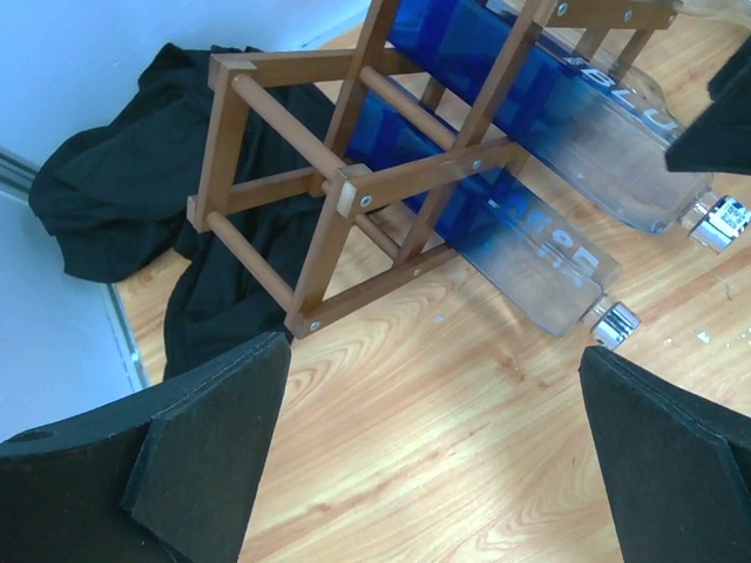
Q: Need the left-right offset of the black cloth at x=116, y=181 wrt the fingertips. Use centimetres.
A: left by 30 centimetres
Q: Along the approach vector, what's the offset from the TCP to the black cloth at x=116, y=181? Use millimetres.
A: approx. 288 millimetres
